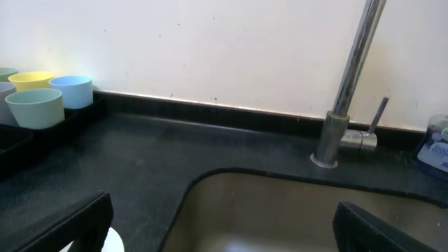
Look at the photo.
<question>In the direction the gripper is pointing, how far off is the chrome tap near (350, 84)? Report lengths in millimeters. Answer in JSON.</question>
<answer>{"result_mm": 265}</answer>
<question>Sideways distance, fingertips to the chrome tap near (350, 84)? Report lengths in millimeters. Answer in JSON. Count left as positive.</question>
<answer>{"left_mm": -185}</answer>
